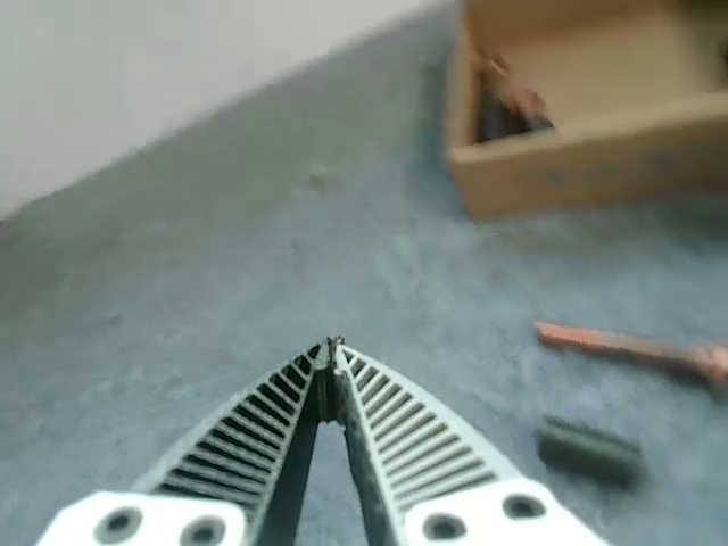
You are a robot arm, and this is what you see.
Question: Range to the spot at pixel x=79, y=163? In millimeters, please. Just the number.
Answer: 531

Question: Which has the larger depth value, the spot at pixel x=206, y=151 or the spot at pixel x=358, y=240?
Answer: spot at pixel x=206, y=151

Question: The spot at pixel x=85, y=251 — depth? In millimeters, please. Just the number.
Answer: 459

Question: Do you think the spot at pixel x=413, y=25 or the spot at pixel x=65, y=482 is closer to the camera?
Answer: spot at pixel x=65, y=482

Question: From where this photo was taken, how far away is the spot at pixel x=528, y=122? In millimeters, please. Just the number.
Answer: 285

